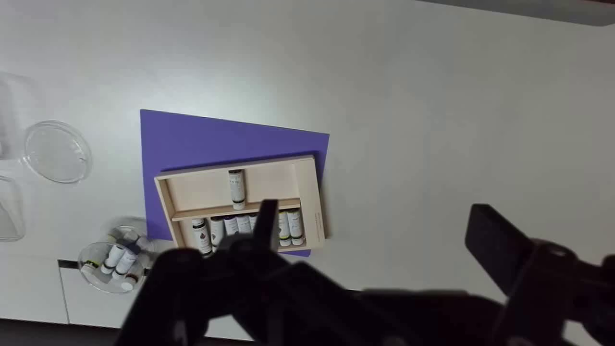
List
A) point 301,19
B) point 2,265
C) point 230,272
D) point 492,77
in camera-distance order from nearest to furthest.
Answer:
point 230,272
point 301,19
point 492,77
point 2,265

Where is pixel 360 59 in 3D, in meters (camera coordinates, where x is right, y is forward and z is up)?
(0.083, 0.575, 0.189)

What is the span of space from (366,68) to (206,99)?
272 mm

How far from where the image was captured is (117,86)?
0.588m

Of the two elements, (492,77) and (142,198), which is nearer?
(492,77)

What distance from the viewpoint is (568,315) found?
0.280 ft

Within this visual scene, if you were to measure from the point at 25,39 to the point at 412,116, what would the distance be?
64.0 cm

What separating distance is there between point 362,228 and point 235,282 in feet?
1.980

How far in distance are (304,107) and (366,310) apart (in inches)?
21.48

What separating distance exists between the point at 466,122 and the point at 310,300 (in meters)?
0.612

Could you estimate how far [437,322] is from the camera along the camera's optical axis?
0.086m

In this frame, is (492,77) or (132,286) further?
(132,286)

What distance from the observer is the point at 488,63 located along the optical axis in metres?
0.579

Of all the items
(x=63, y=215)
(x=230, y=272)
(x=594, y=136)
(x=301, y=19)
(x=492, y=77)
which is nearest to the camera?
(x=230, y=272)

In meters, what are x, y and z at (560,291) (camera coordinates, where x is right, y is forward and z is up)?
(0.064, 0.089, -0.029)

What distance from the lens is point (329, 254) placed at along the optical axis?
72.4 cm

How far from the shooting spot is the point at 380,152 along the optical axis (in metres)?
0.637

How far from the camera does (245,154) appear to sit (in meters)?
0.634

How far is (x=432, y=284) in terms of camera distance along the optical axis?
2.476ft

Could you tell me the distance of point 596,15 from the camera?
55.2 cm

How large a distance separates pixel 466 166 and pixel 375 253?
248mm

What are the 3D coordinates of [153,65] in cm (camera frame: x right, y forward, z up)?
(-25.3, 57.5, 17.9)

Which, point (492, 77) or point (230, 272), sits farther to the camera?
point (492, 77)
